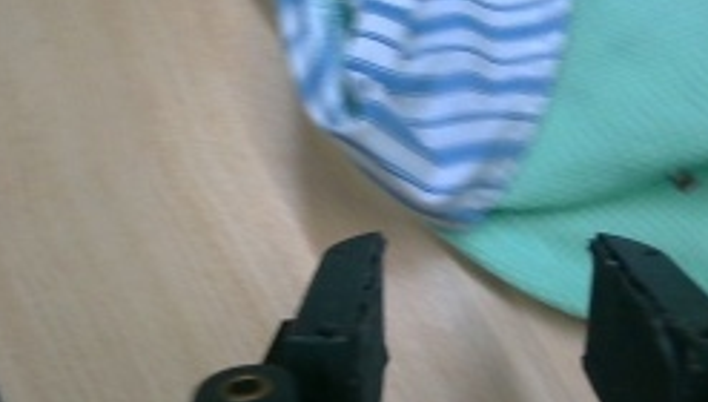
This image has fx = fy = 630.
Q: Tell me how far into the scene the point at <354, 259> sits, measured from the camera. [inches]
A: About 3.7 in.
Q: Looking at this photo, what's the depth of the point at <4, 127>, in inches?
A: About 6.4 in.
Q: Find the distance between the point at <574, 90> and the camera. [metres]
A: About 0.156 m.
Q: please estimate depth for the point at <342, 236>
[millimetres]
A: About 149 mm.
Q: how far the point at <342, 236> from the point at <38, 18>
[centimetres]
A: About 10.0 cm.
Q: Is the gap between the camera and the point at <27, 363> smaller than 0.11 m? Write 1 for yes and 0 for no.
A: 0
